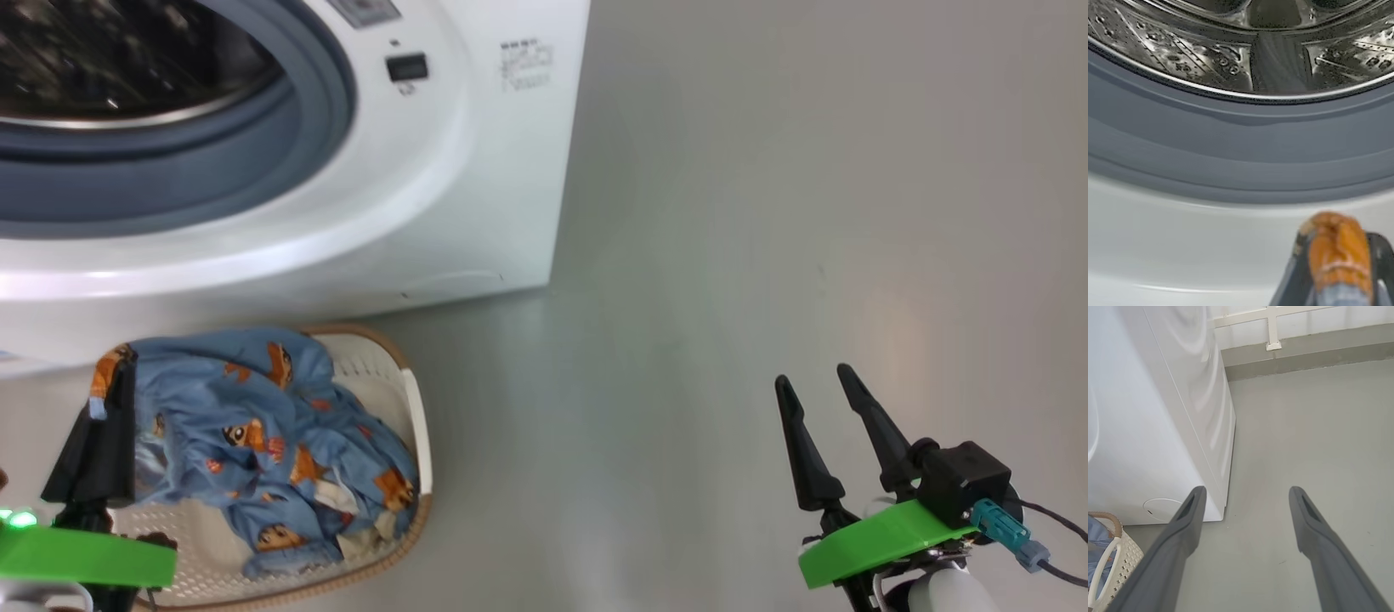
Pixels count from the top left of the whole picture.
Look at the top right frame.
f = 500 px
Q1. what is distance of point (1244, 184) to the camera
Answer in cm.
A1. Estimated at 24.7 cm.

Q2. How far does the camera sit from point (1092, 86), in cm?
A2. Close to 23.3 cm.

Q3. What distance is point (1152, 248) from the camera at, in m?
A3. Roughly 0.274 m.

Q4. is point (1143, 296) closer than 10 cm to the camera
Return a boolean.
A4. False

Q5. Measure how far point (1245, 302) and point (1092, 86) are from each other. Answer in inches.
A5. That's roughly 5.6 in.

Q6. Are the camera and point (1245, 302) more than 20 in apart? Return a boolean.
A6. False

